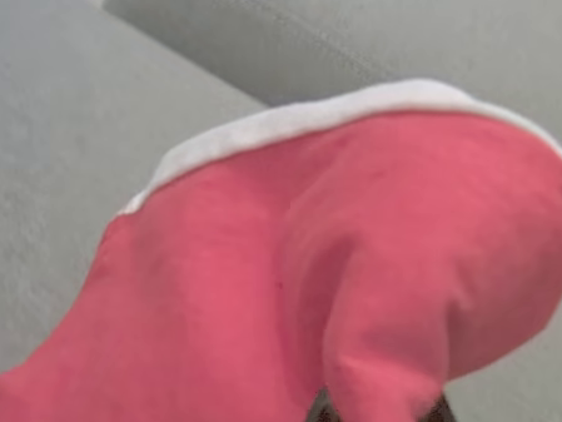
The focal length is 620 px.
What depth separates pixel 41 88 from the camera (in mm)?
300

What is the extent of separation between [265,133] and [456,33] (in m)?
0.46

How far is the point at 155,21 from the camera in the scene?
53.6cm

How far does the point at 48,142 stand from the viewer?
27.3 centimetres

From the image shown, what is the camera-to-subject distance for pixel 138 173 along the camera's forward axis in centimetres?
27.9

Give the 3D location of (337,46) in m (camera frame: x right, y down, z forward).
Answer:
(0.045, -0.123, 0.510)

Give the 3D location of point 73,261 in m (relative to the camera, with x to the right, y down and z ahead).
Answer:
(-0.072, 0.018, 0.229)

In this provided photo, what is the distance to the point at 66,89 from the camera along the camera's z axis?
0.31m

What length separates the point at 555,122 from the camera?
0.52 meters

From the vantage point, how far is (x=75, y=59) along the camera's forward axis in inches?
12.92

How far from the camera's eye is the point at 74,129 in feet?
0.94

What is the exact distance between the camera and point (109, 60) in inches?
13.39

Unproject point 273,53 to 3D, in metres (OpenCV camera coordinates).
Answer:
(-0.004, -0.117, 0.513)
